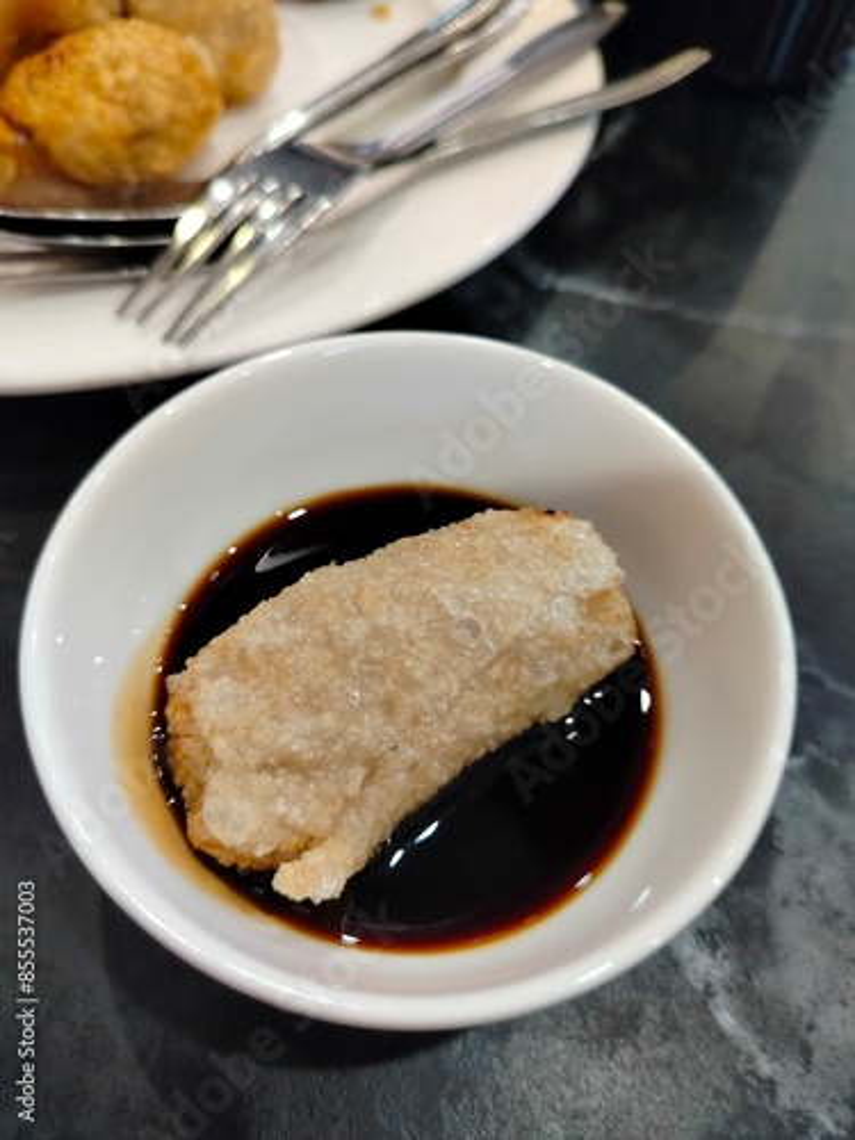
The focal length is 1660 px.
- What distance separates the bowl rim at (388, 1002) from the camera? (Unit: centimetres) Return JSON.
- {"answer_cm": 19.3}
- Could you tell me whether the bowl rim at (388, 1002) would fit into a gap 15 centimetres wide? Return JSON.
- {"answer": true}
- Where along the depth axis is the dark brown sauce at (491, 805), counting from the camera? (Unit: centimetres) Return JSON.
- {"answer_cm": 23.3}
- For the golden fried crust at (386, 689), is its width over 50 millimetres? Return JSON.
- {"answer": false}
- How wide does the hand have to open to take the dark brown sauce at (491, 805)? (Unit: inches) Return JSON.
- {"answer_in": 2.7}
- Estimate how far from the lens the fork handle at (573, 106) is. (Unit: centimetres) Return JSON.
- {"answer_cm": 31.9}
